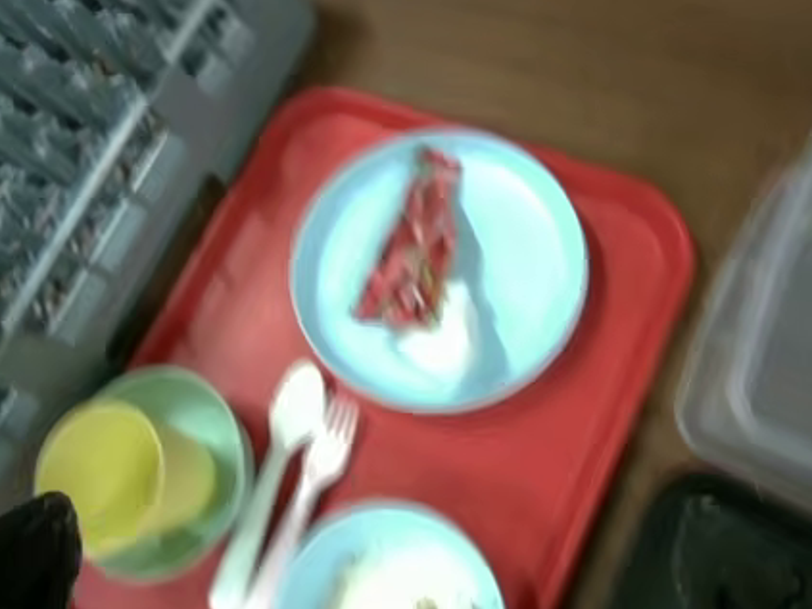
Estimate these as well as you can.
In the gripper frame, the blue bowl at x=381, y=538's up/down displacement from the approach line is 19.6 cm down.
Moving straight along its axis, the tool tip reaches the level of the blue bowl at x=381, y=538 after 18.8 cm.
